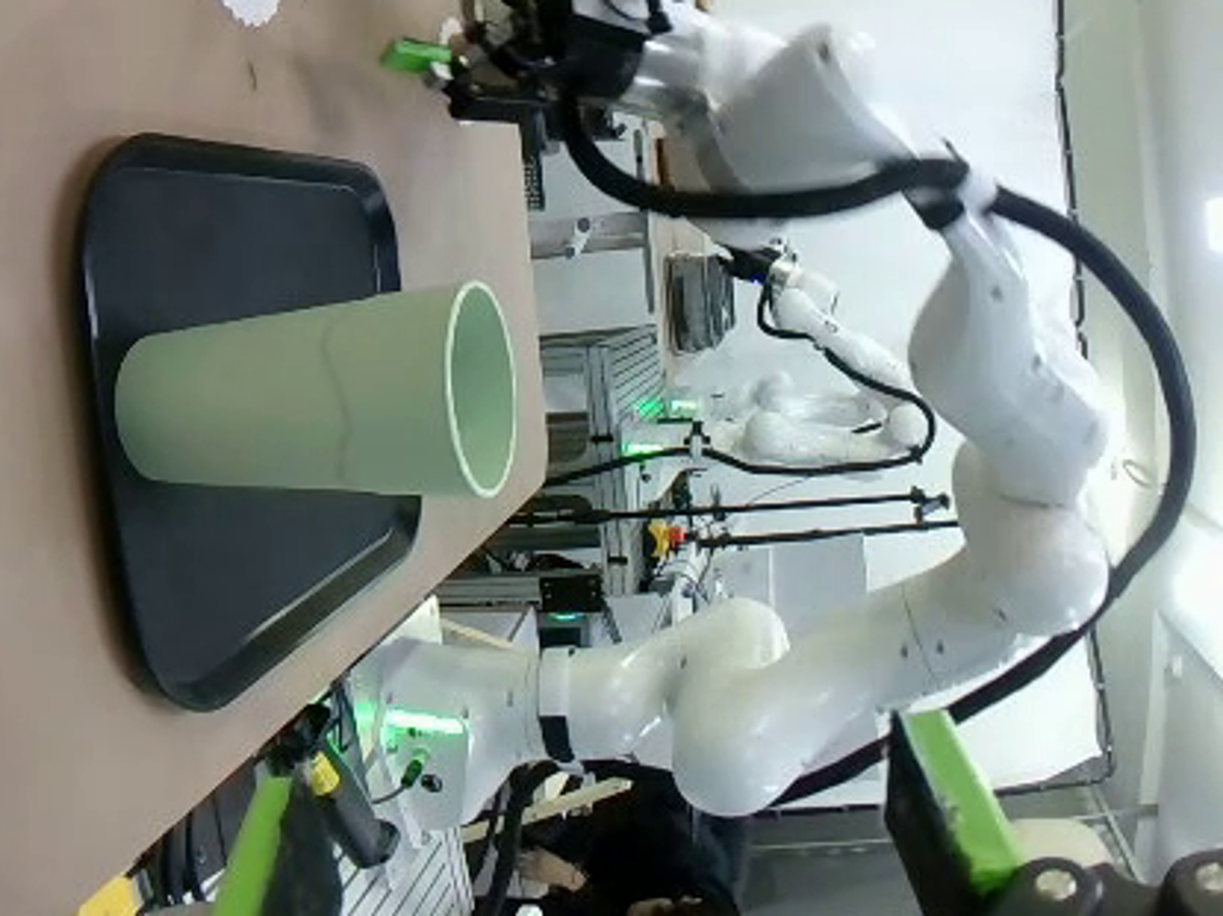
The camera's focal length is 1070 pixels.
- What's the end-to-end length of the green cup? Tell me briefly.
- Somewhere around 7.0 inches.
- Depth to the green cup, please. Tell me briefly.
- 15.6 inches from the camera.
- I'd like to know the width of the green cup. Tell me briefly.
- 2.8 inches wide.
